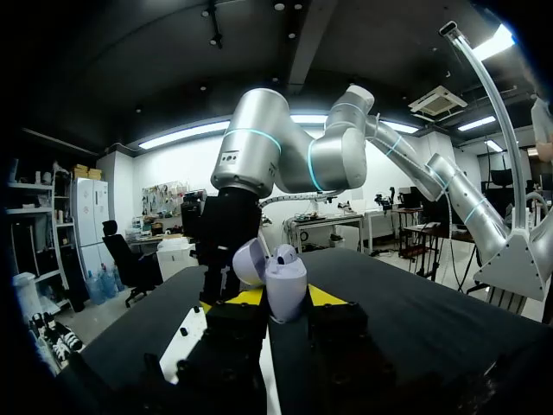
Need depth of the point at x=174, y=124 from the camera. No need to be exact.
251 cm
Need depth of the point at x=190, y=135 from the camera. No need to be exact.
270 cm
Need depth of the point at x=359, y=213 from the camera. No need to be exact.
252 cm
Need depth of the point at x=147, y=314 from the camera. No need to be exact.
27 cm
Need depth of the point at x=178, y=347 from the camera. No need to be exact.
18 cm
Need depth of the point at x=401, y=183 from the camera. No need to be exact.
336 cm
